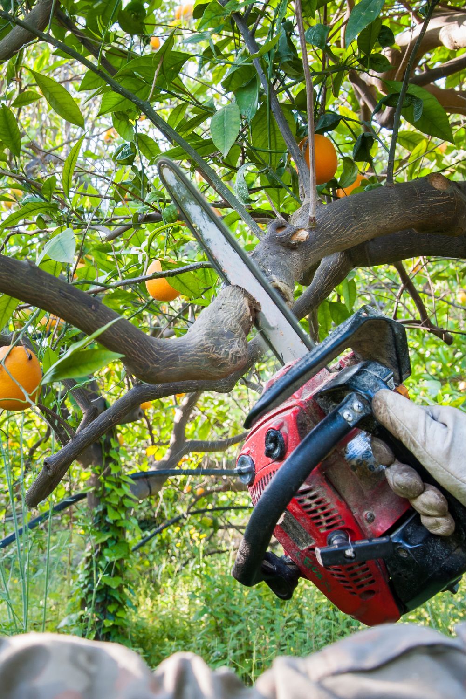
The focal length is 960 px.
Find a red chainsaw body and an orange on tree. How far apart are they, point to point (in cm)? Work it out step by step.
Red chainsaw body: at (332, 506), depth: about 108.3 cm
Orange on tree: at (322, 157), depth: about 140.8 cm
Offset in the image plane: about 45.7 cm
Depth offset = 140.8 - 108.3 = 32.5 cm
Total distance = sqrt(offset in the image plane^2 + depth offset^2) = sqrt(45.7^2 + 32.5^2) = 56.1 cm
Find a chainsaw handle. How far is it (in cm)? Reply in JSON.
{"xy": [292, 484], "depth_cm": 99.6}
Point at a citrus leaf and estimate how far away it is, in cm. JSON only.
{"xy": [79, 364], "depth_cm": 87.5}
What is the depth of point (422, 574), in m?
1.051
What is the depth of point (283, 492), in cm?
99.7
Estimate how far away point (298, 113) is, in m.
1.498
